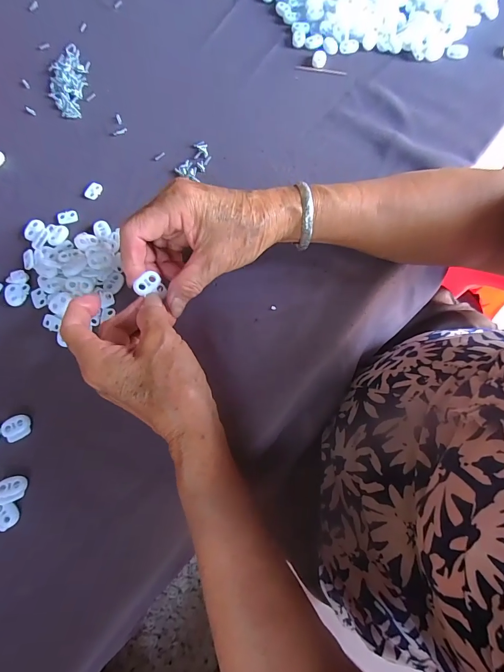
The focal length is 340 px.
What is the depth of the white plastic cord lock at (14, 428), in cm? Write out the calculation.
Opposite edges: (1, 435), (31, 420)
Real size ~ 2.8 cm
Size in the image = sqrt((31 - 1)**2 + (435 - 420)**2) = 34 px
Depth = focal length * real size / size in the image = 340 * 2.8 / 34 = 28.0 cm
